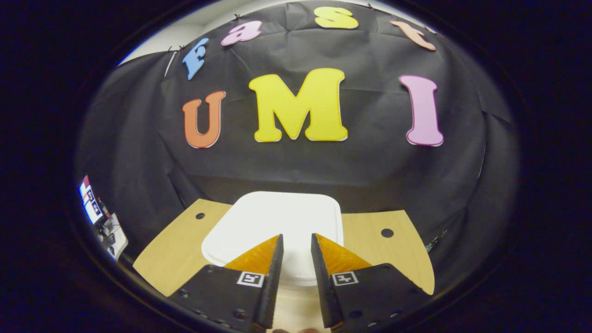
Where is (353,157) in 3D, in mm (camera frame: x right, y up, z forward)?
(191, 55, 485)

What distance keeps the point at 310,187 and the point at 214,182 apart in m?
0.479

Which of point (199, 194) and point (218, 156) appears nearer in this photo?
point (218, 156)

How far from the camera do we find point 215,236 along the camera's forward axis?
7.41 inches

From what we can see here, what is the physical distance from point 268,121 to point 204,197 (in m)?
0.641

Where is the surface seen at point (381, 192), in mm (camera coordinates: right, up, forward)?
(331, -91, 515)

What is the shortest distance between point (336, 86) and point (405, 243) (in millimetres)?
683

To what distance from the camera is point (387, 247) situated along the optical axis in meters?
0.388

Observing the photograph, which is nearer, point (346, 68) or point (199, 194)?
point (346, 68)

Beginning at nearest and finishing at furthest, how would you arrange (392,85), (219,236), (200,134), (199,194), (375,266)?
(375,266)
(219,236)
(392,85)
(200,134)
(199,194)

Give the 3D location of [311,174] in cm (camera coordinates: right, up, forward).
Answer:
(5.2, -0.8, 54.4)

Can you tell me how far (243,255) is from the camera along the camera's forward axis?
0.097 meters

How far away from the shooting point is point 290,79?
1.398 ft

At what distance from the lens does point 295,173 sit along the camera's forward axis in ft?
1.832

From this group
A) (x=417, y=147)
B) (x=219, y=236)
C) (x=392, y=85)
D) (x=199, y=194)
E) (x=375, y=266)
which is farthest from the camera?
(x=199, y=194)

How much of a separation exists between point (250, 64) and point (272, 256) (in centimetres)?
68.4

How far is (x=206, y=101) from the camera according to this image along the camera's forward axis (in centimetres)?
52.9

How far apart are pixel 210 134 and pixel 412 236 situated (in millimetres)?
999

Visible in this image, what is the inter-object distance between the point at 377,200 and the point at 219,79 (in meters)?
0.925

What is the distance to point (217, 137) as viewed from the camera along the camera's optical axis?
57.5cm

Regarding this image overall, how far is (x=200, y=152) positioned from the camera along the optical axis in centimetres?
62.3

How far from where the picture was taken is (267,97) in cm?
46.8

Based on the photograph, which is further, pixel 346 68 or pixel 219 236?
pixel 346 68
